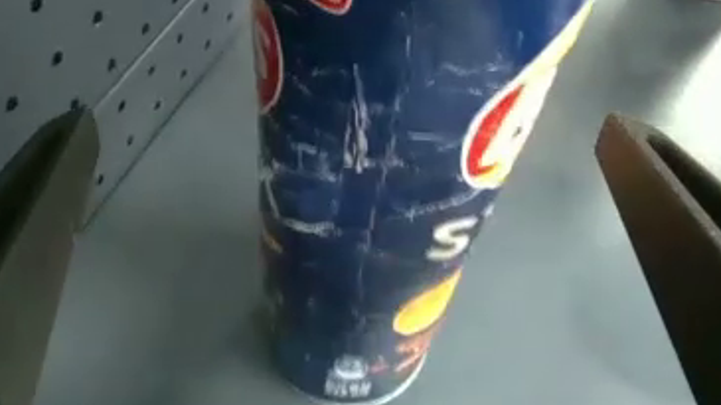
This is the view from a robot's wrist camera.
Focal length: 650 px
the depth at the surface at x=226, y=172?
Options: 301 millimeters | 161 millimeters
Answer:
301 millimeters
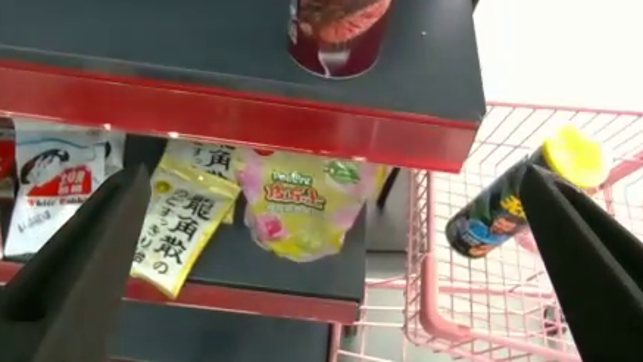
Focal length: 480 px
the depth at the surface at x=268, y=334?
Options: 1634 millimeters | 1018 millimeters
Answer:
1018 millimeters
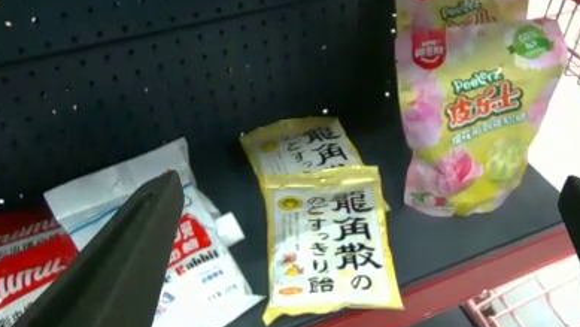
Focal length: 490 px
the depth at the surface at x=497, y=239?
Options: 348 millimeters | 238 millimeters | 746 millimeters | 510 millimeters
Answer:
510 millimeters
